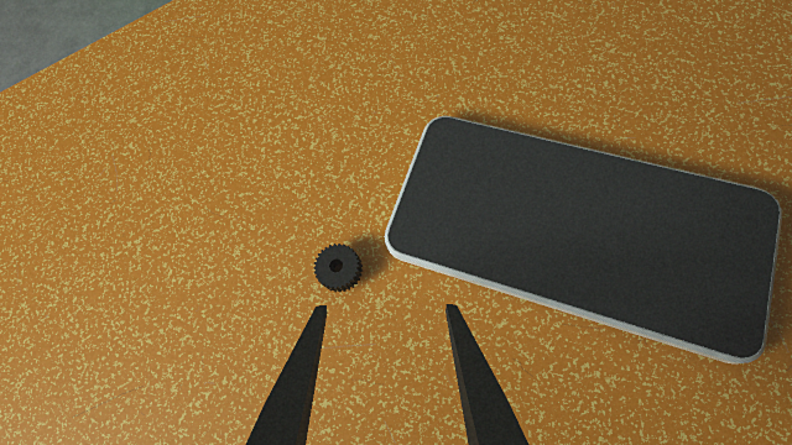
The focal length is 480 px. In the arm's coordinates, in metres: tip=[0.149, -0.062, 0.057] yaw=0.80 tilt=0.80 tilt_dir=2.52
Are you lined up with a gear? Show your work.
Gear: at (332, 261)
Spot straight below the gripper: (398, 322)
Gap right in the picture ≈ -0.030 m
Gap up in the picture ≈ 0.028 m
Picture right, in the arm's axes = (cos(yaw), sin(yaw)) = (cos(0.80), sin(0.80)) = (0.697, 0.717)
Picture up, in the arm's axes = (-sin(yaw), cos(yaw)) = (-0.717, 0.697)
Move = gap right × picture right + gap up × picture up = -0.030 × (0.697, 0.717) + 0.028 × (-0.717, 0.697) = (-0.041, -0.002) m
Target = tip + move = (0.149, -0.062) + (-0.041, -0.002) = (0.108, -0.064) m
Length of the move = √((-0.041)² + (-0.002)²) = 0.041 m
Lined up (within 0.02 m)? 0.041 ≥ 0.02, so no
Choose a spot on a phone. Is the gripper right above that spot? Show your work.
Phone: at (593, 235)
Spot straight below the gripper: (398, 322)
Gap right in the picture ≈ 0.087 m
Gap up in the picture ≈ 0.033 m
Picture right, in the arm's axes = (cos(yaw), sin(yaw)) = (cos(0.80), sin(0.80)) = (0.697, 0.717)
Picture up, in the arm's axes = (-sin(yaw), cos(yaw)) = (-0.717, 0.697)
Move = gap right × picture right + gap up × picture up = 0.087 × (0.697, 0.717) + 0.033 × (-0.717, 0.697) = (0.037, 0.085) m
Target = tip + move = (0.149, -0.062) + (0.037, 0.085) = (0.186, 0.023) m
Length of the move = √(0.037² + 0.085²) = 0.093 m
Lined up (within 0.02 m)? 0.093 ≥ 0.02, so no
